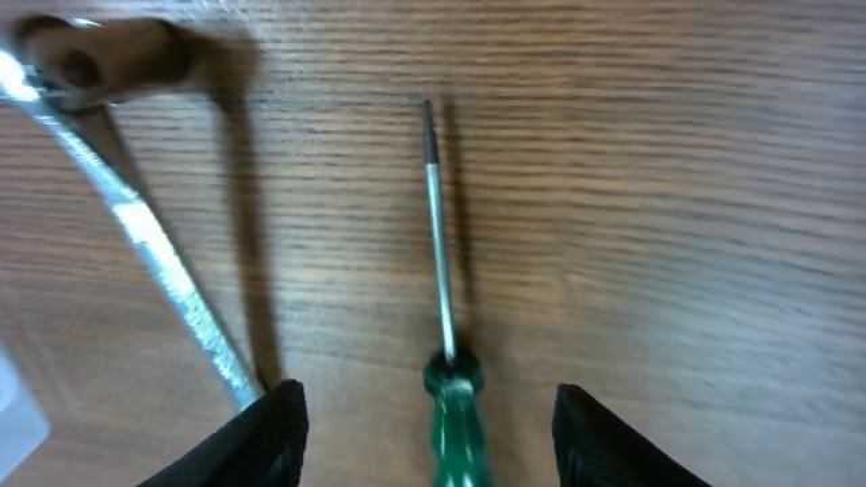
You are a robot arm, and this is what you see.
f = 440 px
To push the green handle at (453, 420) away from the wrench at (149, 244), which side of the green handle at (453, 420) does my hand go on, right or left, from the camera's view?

left

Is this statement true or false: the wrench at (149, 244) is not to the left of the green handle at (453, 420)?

false

